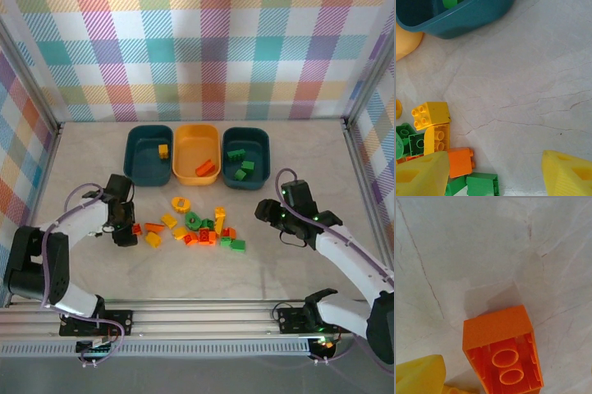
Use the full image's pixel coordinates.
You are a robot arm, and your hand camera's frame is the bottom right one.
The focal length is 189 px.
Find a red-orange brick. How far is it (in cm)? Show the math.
Pixel: (498, 336)
Edges: (471, 364), (536, 347)
Span in pixels = √((536 - 471)² + (364 - 347)²) = 67 px
Real span ≈ 3.1 cm
Distance from the camera = focal length · real span / span in pixels = 189 · 3.1 / 67 = 8.7 cm
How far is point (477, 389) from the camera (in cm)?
13.5
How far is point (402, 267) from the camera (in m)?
0.080
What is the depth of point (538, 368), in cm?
9.7
